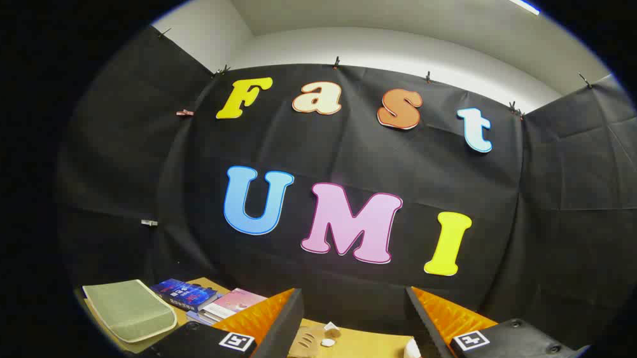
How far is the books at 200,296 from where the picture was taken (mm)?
552 mm or so.
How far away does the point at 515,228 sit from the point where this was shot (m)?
The point at 515,228 sits about 0.618 m away.
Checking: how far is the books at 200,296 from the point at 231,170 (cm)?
About 65.1 cm.
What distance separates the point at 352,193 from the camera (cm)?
81.6 cm from the camera.
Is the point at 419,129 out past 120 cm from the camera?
No
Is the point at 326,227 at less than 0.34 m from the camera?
No
